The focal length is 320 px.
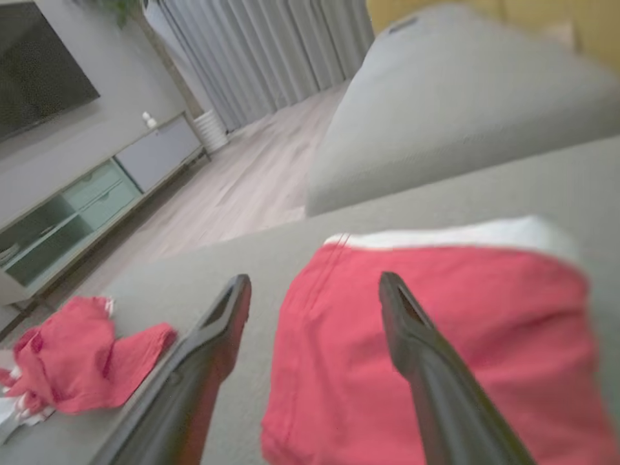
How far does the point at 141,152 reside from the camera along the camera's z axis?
246.3cm

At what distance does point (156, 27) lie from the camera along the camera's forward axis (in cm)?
329.0

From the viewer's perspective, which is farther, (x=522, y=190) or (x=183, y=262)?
(x=183, y=262)

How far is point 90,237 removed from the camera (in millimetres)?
2014

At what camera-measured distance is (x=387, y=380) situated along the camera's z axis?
139 mm

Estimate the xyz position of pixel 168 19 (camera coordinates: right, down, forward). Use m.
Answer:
(-1.522, -2.283, 3.539)

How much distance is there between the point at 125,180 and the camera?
2.300m

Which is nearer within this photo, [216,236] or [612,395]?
[612,395]

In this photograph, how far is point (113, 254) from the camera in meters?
2.088

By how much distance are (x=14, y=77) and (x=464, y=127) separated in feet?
8.995

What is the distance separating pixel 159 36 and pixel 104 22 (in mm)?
533

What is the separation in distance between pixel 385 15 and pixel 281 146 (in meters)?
1.235

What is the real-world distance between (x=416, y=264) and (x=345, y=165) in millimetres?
460

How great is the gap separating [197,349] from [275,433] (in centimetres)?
11.6

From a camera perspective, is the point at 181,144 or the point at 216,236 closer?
the point at 216,236

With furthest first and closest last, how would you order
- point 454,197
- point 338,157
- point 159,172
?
point 159,172 → point 338,157 → point 454,197

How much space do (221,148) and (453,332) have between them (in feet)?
11.795

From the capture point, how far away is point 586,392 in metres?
0.114

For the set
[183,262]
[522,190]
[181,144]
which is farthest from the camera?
[181,144]

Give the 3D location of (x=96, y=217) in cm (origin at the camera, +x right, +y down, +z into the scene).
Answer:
(-138.4, -9.4, 206.0)

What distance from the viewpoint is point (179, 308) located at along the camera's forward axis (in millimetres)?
371

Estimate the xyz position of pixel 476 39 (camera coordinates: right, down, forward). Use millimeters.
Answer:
(441, -513, 869)

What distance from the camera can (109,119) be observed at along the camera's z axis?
8.816 feet
